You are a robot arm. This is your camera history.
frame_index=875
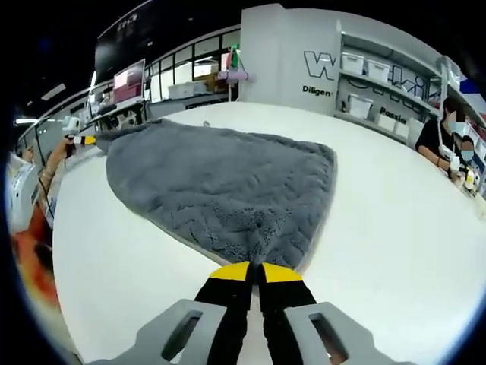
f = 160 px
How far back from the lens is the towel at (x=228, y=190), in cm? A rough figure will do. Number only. 18
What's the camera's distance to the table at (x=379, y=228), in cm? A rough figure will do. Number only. 15
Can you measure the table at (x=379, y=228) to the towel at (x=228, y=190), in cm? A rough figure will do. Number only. 20
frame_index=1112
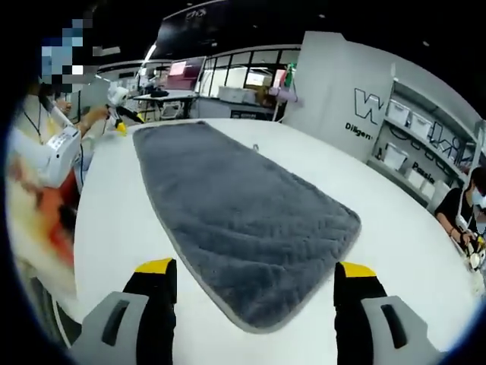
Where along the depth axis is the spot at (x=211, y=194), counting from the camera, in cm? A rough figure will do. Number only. 26
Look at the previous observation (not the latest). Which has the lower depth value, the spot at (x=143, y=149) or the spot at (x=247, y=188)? spot at (x=247, y=188)
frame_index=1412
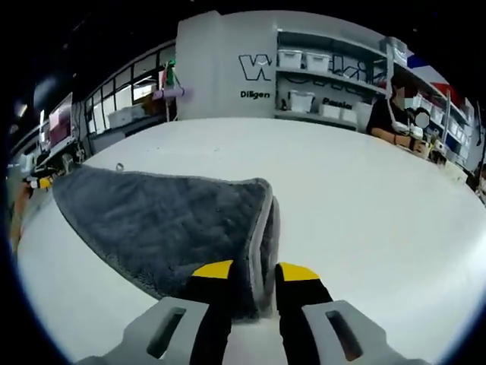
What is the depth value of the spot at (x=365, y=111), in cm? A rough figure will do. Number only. 95
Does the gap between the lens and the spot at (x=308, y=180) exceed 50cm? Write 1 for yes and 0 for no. 0
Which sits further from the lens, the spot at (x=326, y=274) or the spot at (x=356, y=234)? spot at (x=356, y=234)
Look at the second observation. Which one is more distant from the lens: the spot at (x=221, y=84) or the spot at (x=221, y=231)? spot at (x=221, y=84)
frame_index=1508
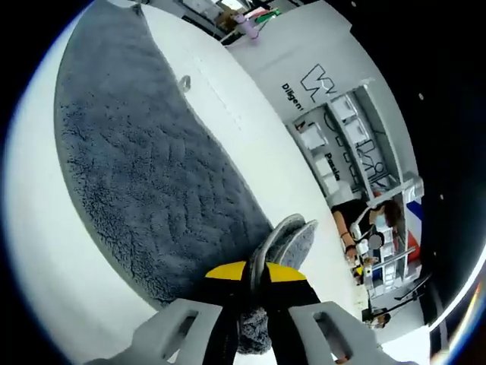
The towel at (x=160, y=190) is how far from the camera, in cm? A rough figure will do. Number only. 10
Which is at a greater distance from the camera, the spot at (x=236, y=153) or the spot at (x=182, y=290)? spot at (x=236, y=153)
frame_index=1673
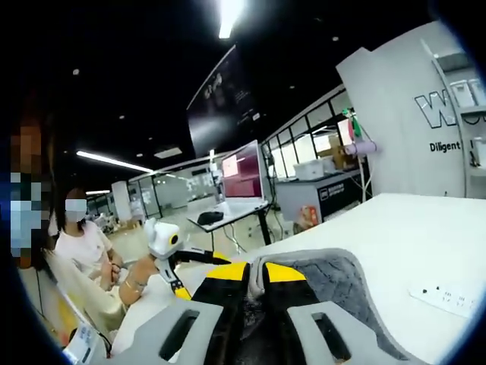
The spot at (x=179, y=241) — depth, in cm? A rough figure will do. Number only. 32
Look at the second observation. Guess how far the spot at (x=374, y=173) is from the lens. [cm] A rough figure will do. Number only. 71
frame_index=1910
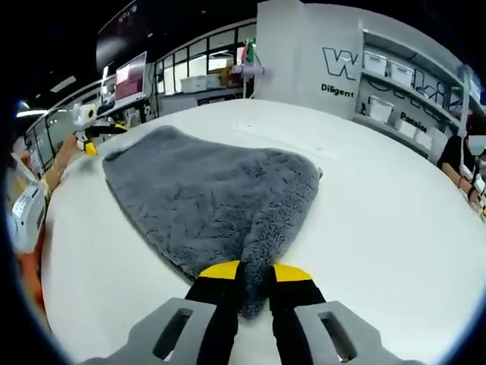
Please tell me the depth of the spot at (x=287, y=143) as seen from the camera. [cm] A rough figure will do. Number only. 34
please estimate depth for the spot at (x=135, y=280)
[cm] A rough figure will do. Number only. 10
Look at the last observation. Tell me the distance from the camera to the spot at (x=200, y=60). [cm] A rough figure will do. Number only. 335
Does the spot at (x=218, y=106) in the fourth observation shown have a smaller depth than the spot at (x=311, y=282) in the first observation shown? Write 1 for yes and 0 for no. 0
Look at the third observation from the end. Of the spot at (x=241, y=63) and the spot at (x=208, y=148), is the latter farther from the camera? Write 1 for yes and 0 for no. 0
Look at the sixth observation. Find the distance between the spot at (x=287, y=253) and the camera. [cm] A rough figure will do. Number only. 14
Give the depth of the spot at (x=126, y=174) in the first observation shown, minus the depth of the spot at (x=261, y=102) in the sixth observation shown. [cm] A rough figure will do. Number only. -62
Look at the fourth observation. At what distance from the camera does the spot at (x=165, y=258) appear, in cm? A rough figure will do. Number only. 9
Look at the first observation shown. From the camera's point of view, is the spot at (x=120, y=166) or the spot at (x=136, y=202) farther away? spot at (x=120, y=166)
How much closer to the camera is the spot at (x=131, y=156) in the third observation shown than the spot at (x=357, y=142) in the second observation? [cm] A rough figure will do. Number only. 170
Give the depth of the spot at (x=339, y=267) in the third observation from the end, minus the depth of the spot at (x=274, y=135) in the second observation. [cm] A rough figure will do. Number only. -21
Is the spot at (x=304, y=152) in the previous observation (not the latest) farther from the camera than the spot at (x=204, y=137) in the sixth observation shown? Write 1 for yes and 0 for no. 1
